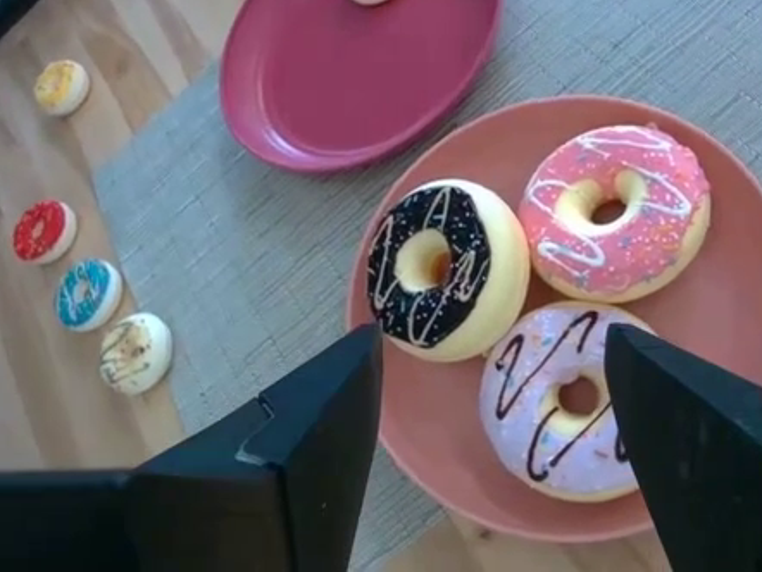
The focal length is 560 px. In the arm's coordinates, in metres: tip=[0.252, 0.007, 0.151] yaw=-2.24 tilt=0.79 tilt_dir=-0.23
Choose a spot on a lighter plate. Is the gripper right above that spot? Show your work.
Lighter plate: pixel (747, 324)
Where the gripper would land: (622, 413)
Gap right in the picture ≈ 0.054 m
Gap up in the picture ≈ 0.031 m
Picture right, in the arm's axes = (cos(yaw), sin(yaw)) = (cos(-2.24), sin(-2.24)) = (-0.620, -0.784)
Picture up, in the arm's axes = (-sin(yaw), cos(yaw)) = (0.784, -0.620)
Move = gap right * picture right + gap up * picture up = 0.054 * (-0.620, -0.784) + 0.031 * (0.784, -0.620) = (-0.009, -0.062) m
New position = tip + move = (0.252, 0.007) + (-0.009, -0.062) = (0.243, -0.055) m
Length of the move = sqrt((-0.009)^2 + (-0.062)^2) = 0.063 m
Lined up (within 0.02 m)? 0.063 >= 0.02, so no
